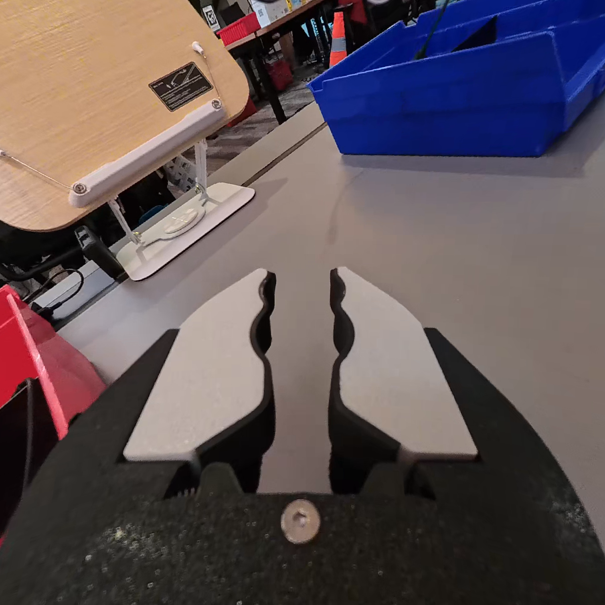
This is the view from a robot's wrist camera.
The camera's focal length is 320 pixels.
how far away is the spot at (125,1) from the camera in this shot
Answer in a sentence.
In this image, the depth of the spot at (125,1) is roughly 388 mm.

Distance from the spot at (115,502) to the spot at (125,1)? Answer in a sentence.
The spot at (115,502) lies at a distance from the spot at (125,1) of about 549 mm.

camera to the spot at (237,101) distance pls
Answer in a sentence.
From the viewpoint of this photo, the spot at (237,101) is 432 mm away.

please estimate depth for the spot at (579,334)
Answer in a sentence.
The spot at (579,334) appears at a camera distance of 178 mm.

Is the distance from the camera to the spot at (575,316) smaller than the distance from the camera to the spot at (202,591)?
No.

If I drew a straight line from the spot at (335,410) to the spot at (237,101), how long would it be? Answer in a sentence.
The real-world distance between the spot at (335,410) and the spot at (237,101) is approximately 475 mm.

